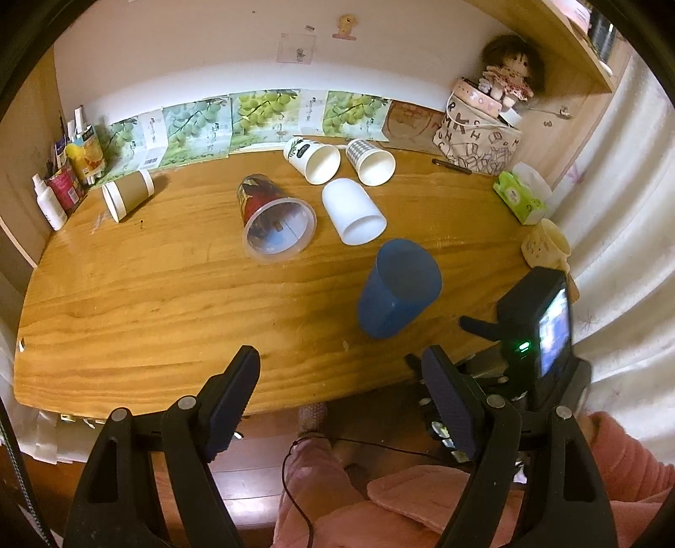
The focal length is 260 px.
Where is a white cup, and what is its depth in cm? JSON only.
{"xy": [352, 210], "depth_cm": 32.3}
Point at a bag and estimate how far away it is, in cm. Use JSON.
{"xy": [476, 139], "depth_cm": 48.5}
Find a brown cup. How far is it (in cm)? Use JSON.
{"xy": [126, 194], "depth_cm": 28.8}
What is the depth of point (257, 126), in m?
0.491
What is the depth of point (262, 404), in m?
0.231
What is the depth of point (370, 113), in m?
0.525
